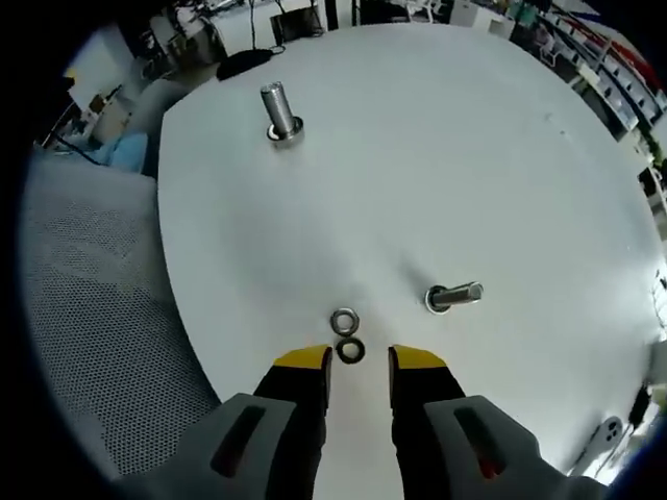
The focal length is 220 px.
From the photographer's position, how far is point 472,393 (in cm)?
12.1

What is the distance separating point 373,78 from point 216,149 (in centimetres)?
21.5

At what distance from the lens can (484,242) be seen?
6.07 inches

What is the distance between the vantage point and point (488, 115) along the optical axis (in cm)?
20.1

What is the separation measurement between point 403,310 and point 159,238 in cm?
26.2

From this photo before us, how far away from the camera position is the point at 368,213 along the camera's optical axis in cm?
16.5

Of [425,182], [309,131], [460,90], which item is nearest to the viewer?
[425,182]

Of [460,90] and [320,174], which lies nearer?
[320,174]

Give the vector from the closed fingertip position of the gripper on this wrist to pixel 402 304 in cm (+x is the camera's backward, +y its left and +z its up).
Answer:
(-1.7, -2.5, 1.8)

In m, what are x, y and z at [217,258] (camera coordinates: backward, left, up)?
(-0.160, 0.110, -0.007)

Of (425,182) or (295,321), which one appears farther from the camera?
(425,182)

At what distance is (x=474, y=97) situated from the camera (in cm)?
21.2

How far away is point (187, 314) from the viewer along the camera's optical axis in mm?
148

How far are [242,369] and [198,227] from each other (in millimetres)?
131

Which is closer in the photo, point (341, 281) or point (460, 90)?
point (341, 281)

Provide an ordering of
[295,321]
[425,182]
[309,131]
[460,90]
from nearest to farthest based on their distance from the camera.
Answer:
[295,321]
[425,182]
[309,131]
[460,90]

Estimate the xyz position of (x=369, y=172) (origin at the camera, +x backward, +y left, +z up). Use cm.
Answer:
(-17.6, -1.7, 6.5)

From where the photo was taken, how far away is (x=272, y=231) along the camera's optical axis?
164mm

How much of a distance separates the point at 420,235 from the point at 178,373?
24.1 cm

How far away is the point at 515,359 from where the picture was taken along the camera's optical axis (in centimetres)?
12.5

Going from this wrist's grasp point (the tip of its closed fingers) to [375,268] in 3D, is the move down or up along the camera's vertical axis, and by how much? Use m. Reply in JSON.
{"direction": "up", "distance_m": 0.043}

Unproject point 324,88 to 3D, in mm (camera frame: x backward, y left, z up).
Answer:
(-219, 30, 202)

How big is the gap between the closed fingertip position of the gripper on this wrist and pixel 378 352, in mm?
18

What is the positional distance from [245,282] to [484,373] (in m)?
0.196

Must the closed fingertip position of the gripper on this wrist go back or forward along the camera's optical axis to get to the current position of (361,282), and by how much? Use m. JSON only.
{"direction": "forward", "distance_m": 0.022}

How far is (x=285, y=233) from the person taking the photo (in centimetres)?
16.3

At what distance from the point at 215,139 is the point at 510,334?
1.184 feet
